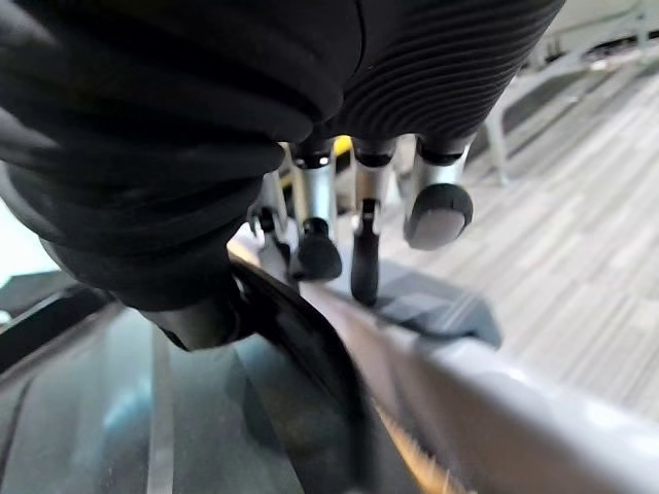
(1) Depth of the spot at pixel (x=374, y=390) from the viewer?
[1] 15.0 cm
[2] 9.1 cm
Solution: [2]
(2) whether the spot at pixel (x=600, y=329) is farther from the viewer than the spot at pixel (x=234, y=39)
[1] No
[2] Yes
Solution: [2]
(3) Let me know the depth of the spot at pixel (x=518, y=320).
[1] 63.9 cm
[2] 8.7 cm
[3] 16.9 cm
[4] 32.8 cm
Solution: [1]
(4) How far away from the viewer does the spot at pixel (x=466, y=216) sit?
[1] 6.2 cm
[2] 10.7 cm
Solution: [2]
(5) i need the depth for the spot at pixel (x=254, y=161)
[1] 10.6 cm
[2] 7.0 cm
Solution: [2]
